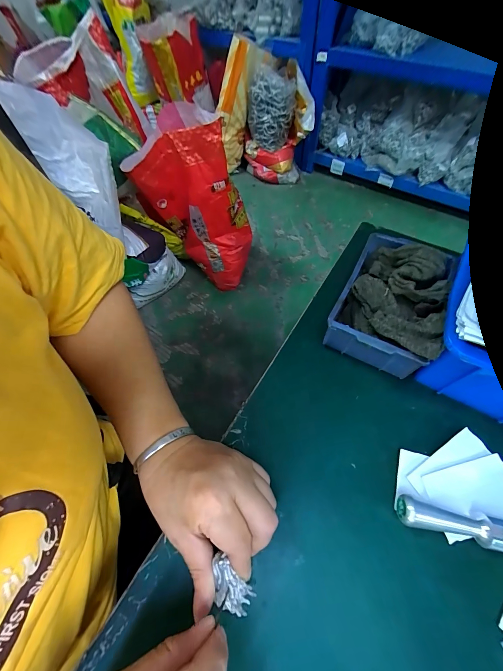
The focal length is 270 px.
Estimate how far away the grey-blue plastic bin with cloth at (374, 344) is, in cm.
29.2
